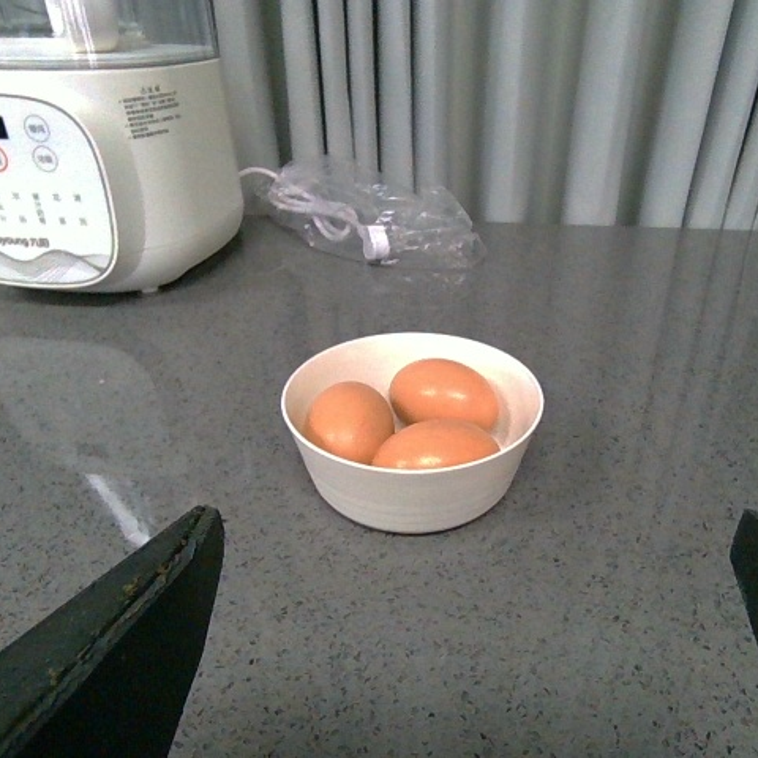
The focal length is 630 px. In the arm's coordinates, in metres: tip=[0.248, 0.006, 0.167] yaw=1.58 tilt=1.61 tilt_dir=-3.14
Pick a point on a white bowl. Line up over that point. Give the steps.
White bowl: at (416, 491)
Going straight down, the gripper lands: below the picture
Offset right in the picture ≈ -0.010 m
Offset up in the picture ≈ 0.121 m
Picture right, in the arm's axes = (cos(yaw), sin(yaw)) = (cos(1.58), sin(1.58)) = (-0.009, 1.000)
Picture up, in the arm's axes = (-sin(yaw), cos(yaw)) = (-1.000, -0.009)
Move = offset right × picture right + offset up × picture up = -0.010 × (-0.009, 1.000) + 0.121 × (-1.000, -0.009) = (-0.121, -0.011) m
Goal = tip + move = (0.248, 0.006) + (-0.121, -0.011) = (0.127, -0.005) m
Distance to move = √((-0.121)² + (-0.011)²) = 0.121 m
Lined up before moving (within 0.02 m)? 0.121 ≥ 0.02, so no
